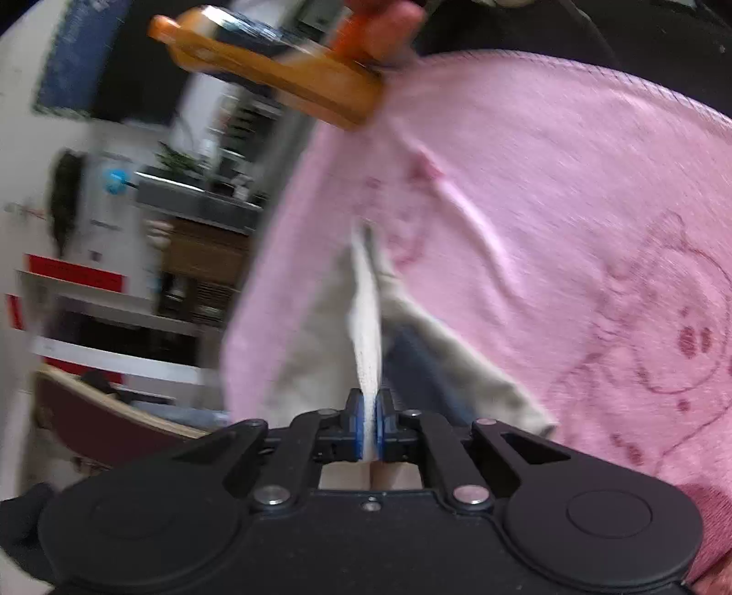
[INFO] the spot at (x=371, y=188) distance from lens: 31.5cm
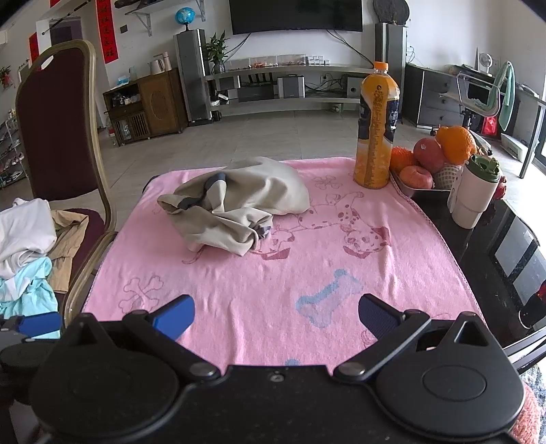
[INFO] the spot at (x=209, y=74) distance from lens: 193.7cm
